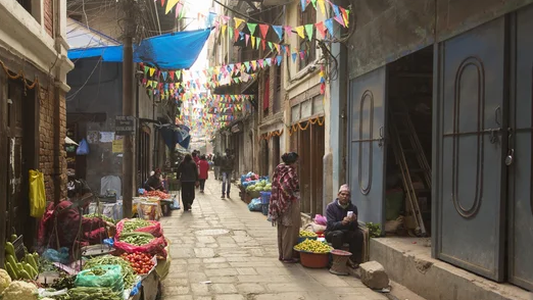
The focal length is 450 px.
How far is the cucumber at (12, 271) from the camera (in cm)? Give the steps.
Opposite edges: (5, 260), (17, 279)
Actual span ≈ 25.4 cm
Apparent span = √((17 − 5)² + (279 − 260)²) = 22 px
Depth = focal length × actual span ÷ apparent span = 450 × 25.4 ÷ 22 = 519.5 cm
